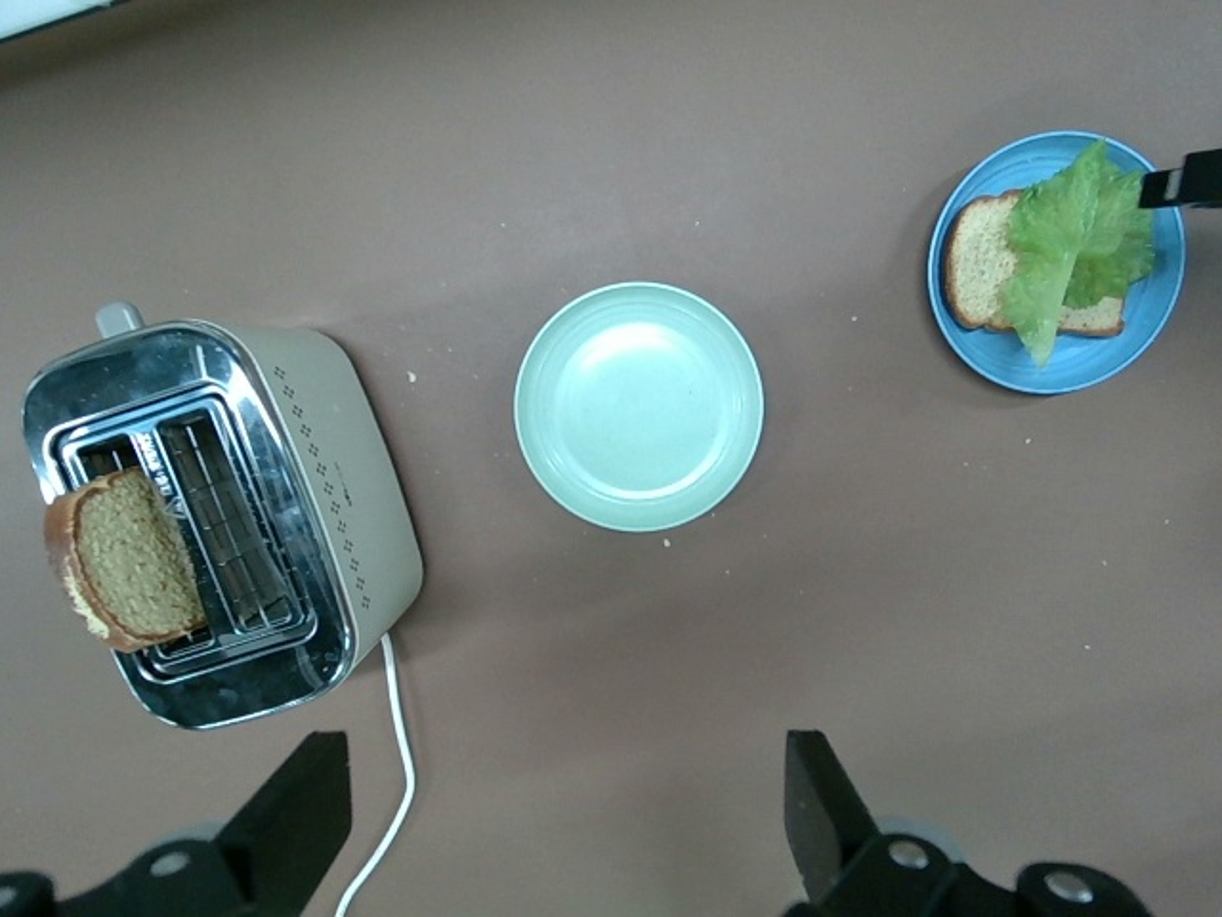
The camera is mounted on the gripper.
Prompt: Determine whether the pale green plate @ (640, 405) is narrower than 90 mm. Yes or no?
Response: No

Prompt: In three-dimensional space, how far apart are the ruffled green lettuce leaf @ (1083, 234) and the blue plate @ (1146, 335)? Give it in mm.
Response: 104

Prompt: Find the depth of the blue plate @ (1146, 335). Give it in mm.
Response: 576

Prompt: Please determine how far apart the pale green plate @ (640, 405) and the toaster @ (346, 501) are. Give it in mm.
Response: 241

